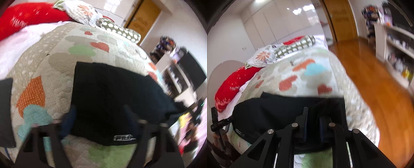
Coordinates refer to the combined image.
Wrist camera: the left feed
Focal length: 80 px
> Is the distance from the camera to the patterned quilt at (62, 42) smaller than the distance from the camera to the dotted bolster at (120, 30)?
yes
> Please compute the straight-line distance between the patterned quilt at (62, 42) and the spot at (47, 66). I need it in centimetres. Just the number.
13.9
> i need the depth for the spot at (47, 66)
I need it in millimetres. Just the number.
166
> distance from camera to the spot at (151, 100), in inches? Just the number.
7.7
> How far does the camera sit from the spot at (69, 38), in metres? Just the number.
0.282
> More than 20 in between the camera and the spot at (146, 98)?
no
